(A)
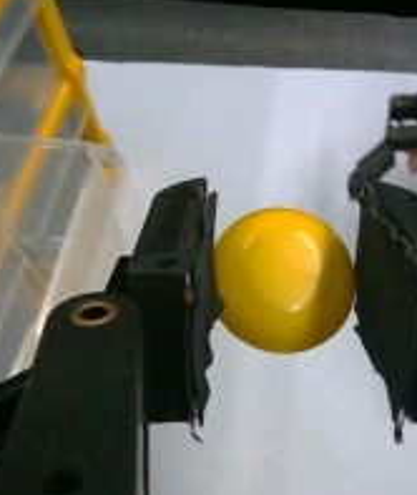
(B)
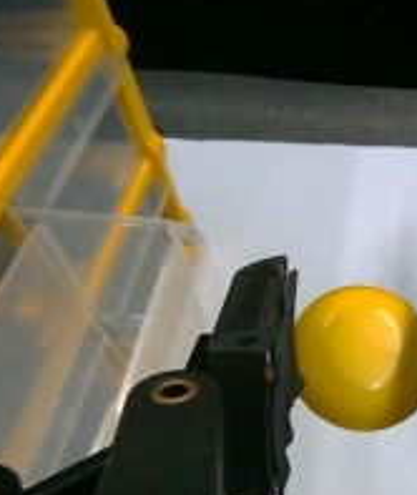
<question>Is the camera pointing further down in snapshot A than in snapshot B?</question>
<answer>Yes.</answer>
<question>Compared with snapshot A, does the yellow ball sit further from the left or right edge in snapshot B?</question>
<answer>Left.</answer>
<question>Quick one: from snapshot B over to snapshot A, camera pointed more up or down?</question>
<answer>Down.</answer>
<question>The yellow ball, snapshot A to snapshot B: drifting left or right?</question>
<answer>Right.</answer>
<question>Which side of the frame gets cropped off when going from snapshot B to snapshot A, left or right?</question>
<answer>Left.</answer>
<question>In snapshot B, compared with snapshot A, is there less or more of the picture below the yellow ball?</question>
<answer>Less.</answer>
